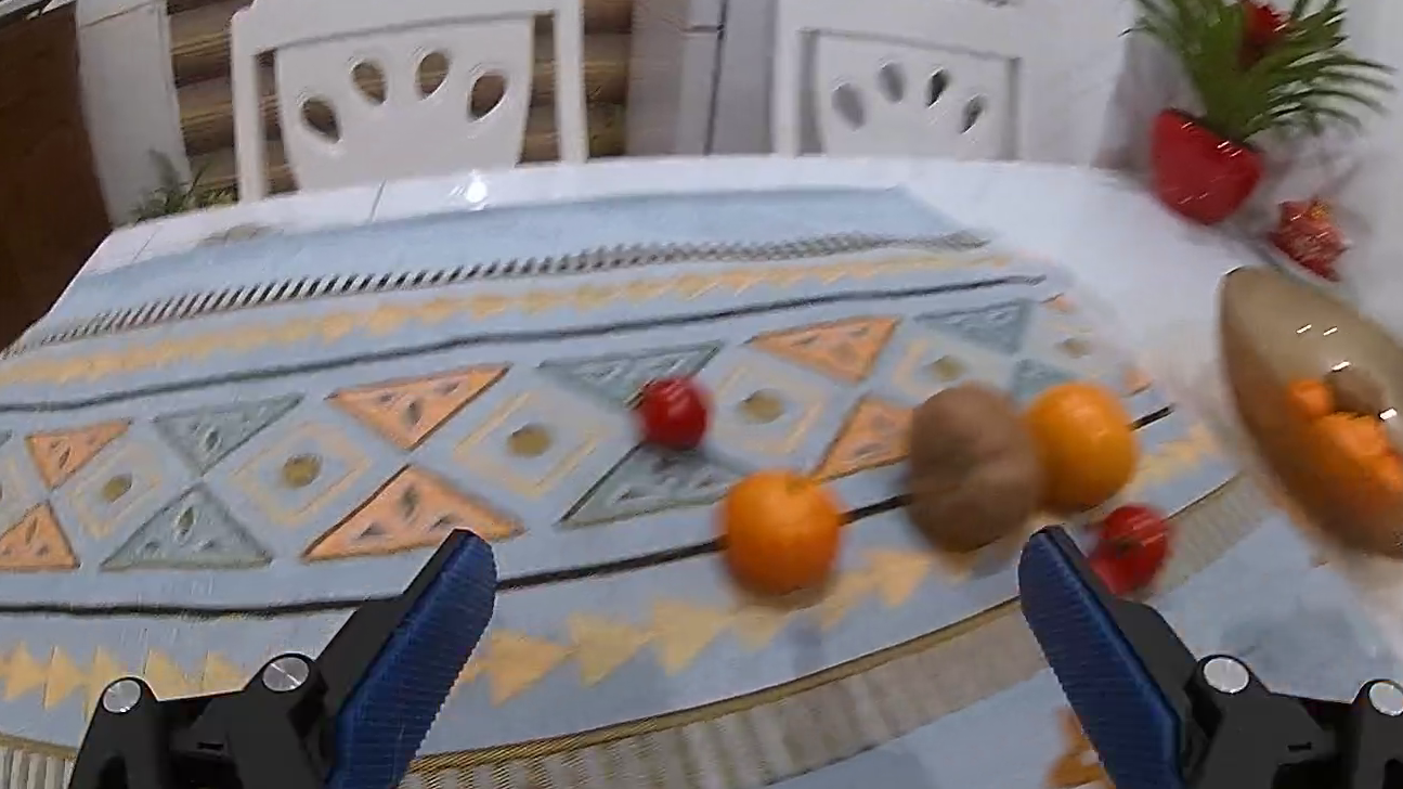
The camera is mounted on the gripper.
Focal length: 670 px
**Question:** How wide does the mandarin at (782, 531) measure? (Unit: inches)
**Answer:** Just about 1.5 in.

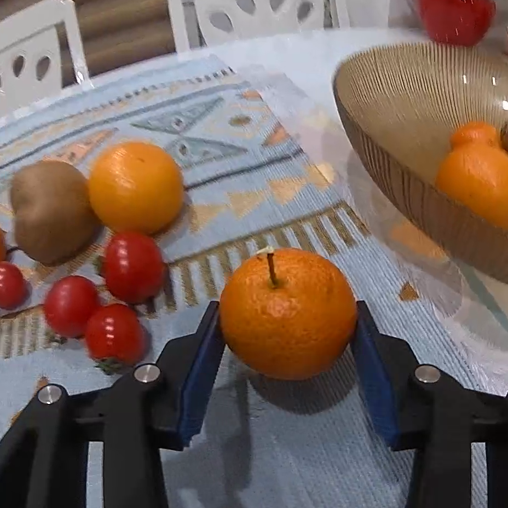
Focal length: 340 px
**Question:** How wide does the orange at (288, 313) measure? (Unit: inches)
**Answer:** Just about 1.8 in.

